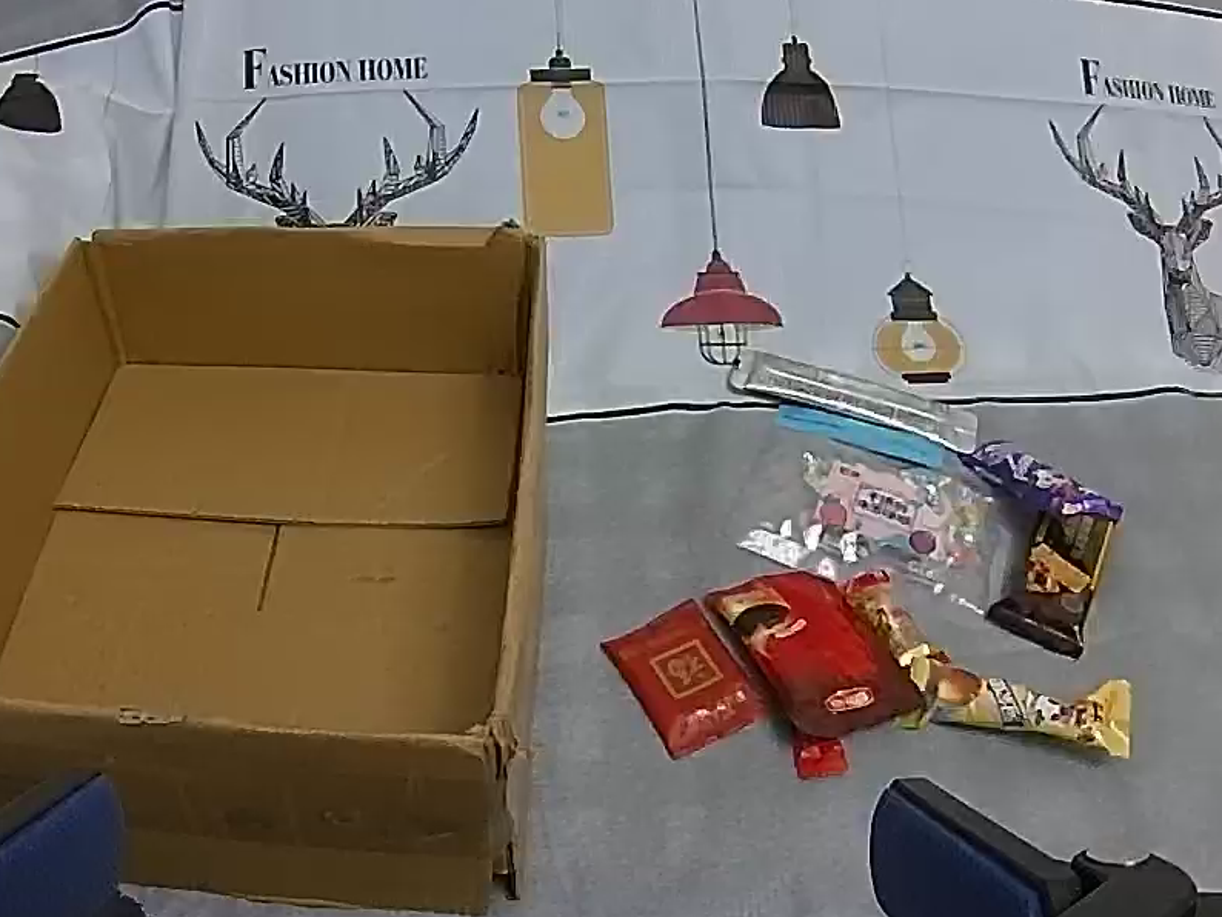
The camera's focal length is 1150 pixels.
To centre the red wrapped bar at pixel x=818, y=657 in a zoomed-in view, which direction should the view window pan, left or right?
right
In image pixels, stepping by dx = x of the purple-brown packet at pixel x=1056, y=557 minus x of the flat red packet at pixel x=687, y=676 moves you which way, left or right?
right
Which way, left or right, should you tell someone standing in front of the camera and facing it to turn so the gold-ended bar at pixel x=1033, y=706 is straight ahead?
left
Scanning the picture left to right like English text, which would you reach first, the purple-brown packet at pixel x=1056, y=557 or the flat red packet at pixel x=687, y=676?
the flat red packet
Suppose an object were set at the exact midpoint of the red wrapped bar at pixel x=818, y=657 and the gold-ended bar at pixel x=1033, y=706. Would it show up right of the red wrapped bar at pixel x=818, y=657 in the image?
yes
